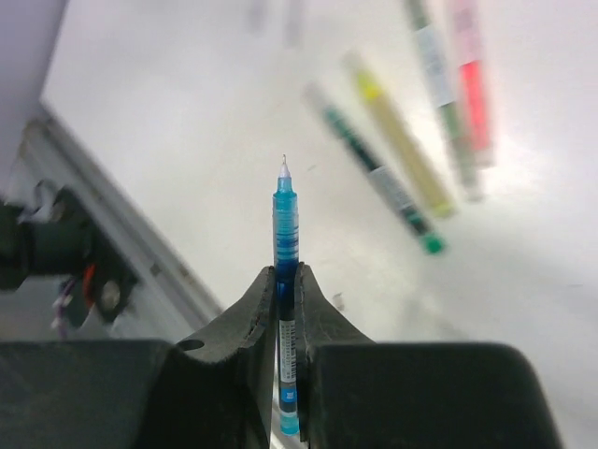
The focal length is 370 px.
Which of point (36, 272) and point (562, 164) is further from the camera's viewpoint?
point (36, 272)

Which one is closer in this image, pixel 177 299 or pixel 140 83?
pixel 177 299

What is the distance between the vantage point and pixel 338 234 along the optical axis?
9.40 inches

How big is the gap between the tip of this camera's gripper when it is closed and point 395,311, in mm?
93

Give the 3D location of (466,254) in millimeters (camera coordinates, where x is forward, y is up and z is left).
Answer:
(193, -15, -87)

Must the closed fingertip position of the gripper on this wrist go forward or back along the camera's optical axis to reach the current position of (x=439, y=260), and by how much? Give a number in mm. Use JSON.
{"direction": "forward", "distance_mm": 51}

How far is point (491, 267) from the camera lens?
7.30 inches

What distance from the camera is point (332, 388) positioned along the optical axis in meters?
0.03

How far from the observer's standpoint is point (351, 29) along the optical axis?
0.791 ft

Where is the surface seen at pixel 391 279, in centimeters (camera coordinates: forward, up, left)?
(21.6, -3.1, -5.3)

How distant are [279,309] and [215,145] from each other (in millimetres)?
228

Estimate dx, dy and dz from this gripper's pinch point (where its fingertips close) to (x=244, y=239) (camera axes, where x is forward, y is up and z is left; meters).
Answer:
(0.139, 0.009, 0.039)

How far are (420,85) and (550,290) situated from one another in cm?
12.8

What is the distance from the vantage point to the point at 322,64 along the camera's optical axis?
25.3 centimetres

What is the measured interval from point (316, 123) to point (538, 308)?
170 millimetres

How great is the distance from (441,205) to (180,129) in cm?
25.2

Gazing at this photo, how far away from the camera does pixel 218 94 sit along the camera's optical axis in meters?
0.32

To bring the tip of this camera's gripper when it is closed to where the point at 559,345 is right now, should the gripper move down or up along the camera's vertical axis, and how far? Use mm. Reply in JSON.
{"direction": "down", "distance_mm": 35}

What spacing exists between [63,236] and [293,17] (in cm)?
32.1

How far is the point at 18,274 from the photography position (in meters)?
0.34

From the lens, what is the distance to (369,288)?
0.22m

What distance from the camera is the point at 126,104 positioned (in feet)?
1.33

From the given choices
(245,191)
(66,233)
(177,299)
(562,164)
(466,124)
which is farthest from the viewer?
(66,233)

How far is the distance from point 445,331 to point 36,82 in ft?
2.13

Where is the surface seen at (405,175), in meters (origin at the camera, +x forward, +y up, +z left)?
(0.212, 0.029, -0.061)

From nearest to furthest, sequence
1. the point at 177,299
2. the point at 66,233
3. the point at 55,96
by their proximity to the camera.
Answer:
the point at 177,299 → the point at 66,233 → the point at 55,96

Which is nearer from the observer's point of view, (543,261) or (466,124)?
(543,261)
